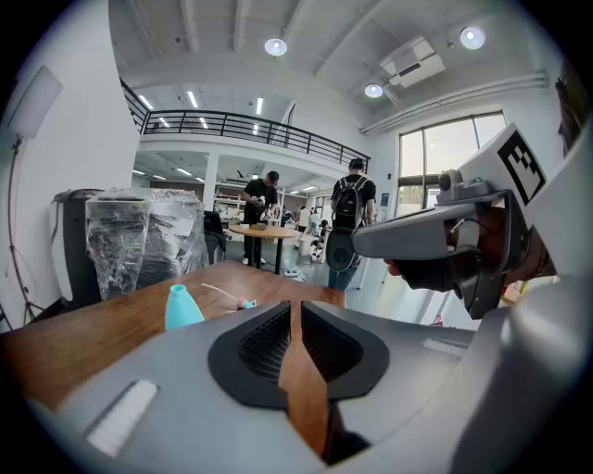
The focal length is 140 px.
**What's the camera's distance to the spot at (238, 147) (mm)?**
About 3166 millimeters

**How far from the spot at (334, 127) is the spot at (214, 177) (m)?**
About 4.024 meters

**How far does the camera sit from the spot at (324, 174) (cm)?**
About 389.6 centimeters

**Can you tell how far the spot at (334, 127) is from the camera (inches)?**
About 153.2 inches

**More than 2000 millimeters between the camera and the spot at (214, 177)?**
Yes

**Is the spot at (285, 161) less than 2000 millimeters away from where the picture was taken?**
No

